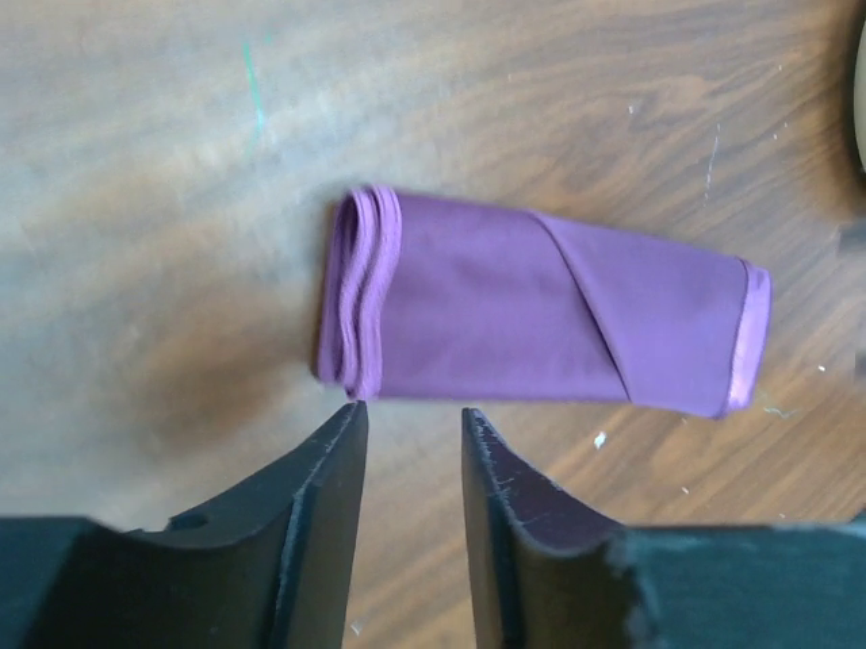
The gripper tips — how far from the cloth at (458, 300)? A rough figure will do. 8 centimeters
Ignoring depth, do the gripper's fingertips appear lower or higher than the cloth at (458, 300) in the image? lower
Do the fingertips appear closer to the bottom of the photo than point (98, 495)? no
